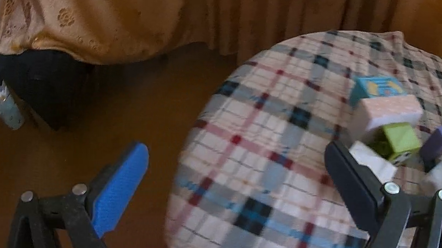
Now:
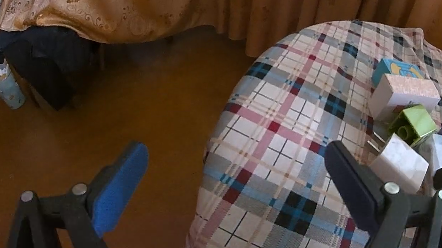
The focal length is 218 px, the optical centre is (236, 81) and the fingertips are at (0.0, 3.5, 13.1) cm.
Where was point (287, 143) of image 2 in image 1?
[247, 154]
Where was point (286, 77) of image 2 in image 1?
[252, 94]
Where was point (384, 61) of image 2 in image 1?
[360, 80]
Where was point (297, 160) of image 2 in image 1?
[256, 169]
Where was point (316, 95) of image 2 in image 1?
[280, 108]
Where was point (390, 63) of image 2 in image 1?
[366, 82]
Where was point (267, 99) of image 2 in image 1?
[232, 115]
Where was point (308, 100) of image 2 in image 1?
[272, 114]
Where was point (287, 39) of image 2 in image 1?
[258, 56]
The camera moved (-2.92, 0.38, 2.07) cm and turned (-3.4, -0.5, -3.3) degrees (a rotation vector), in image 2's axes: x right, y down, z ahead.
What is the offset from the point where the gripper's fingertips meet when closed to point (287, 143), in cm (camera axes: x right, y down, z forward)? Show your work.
Match in image 1: (247, 154)
Lens distortion: small
With the camera's turn undone = (247, 154) rotated by (3.4, 0.5, 3.3) degrees = (245, 140)
Shift in x = 245 - 287 = -42 px
Pixels from centre = 245 - 236 = 9 px
Depth = (focal length · move right - pixels from centre · move ahead) / shift = (218 · (-2.92) - 9 · 2.07) / (-42) = (-636.56 - 18.63) / (-42) = -655.19 / (-42) = 15.6 cm
Right of the camera ≈ 3.9 cm
Down from the camera ≈ 4.6 cm
Offset = (right, down, depth) - fingertips = (3.9, 4.6, 15.6) - (0.0, 3.5, 13.1) = (3.9, 1.1, 2.5) cm
Is that point where the fingertips would close? no
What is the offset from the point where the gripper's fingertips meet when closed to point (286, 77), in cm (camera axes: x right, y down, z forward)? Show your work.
Match in image 1: (252, 94)
Lens distortion: small
With the camera's turn undone = (252, 94) rotated by (3.4, 0.5, 3.3) degrees = (253, 82)
Shift in x = 253 - 286 = -33 px
Pixels from centre = 253 - 236 = 17 px
Depth = (focal length · move right - pixels from centre · move ahead) / shift = (218 · (-2.92) - 17 · 2.07) / (-33) = (-636.56 - 35.19) / (-33) = -671.75 / (-33) = 20.4 cm
Right of the camera = (x - centre x) · depth / focal length = (286 - 236) · 20.4 / 218 = 4.7 cm
Down from the camera = (y - centre y) · depth / focal length = (77 - 81) · 20.4 / 218 = -0.4 cm
Offset = (right, down, depth) - fingertips = (4.7, -0.4, 20.4) - (0.0, 3.5, 13.1) = (4.7, -3.9, 7.3) cm
Is that point where the fingertips would close? no
